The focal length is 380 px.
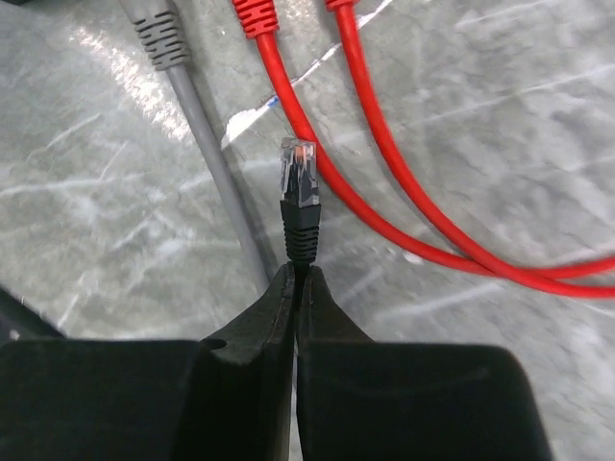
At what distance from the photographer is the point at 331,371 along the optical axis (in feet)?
0.107

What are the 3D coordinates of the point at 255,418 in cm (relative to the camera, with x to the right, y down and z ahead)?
(-0.9, 2.9, 5.8)

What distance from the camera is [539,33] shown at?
0.135 meters

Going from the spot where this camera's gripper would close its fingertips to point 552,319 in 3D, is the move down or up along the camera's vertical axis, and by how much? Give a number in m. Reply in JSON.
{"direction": "down", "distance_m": 0.024}

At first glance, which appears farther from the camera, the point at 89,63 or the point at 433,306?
the point at 433,306

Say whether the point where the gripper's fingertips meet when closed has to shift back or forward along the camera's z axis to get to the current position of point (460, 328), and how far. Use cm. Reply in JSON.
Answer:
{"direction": "forward", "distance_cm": 2.4}

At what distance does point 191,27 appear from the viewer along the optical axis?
126mm

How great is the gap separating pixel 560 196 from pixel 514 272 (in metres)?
0.037

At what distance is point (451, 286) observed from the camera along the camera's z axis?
0.166 metres

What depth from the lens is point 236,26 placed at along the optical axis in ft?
0.415

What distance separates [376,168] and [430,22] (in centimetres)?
5.4

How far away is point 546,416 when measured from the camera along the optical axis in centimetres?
19.5

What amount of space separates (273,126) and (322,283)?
60mm

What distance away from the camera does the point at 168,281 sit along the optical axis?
0.507 feet

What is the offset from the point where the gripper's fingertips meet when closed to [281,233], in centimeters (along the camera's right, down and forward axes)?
(-0.8, -1.6, 0.2)

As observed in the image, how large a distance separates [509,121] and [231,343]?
0.131m

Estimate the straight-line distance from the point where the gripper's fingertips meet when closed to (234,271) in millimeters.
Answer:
28

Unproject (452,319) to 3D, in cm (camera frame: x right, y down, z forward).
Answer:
(6.2, 4.1, 17.1)

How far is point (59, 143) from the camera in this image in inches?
5.27

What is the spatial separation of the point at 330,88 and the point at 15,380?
125mm

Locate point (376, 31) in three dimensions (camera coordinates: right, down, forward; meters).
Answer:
(0.021, -0.068, 0.130)

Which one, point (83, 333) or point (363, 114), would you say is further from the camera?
point (83, 333)

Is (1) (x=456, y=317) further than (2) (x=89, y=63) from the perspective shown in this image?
Yes

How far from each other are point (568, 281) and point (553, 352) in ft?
0.128

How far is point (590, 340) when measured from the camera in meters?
0.182
